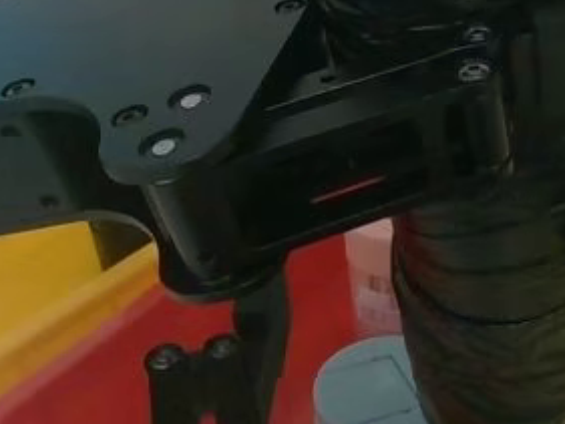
Question: which is nearer, point 487,216 or point 183,316
Answer: Point 487,216

Question: Checking: how far is point 5,284 from my camera right now? (Unit: inches)
Answer: 19.5 in

Question: Is point 113,240 less than 10 in out from the lens?
Answer: No

Question: Checking: how far is point 393,181 from point 5,284? (Unit: inches)
Answer: 16.5 in

Question: What's the distance from my viewpoint to point 405,175? (Unit: inches)
Answer: 4.6 in

